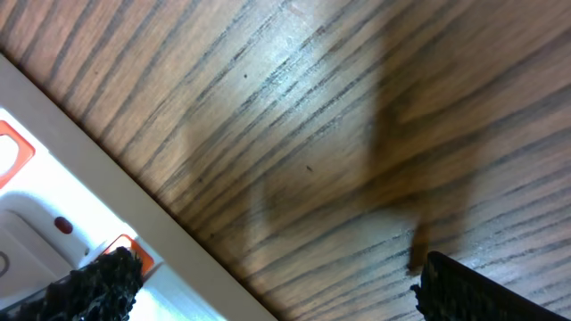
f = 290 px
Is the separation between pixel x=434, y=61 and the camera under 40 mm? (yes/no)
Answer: no
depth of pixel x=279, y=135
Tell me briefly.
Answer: The depth is 96 mm.
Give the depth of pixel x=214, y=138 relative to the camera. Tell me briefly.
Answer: About 102 mm.
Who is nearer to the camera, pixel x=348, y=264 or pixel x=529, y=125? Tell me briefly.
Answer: The closer one is pixel x=529, y=125.
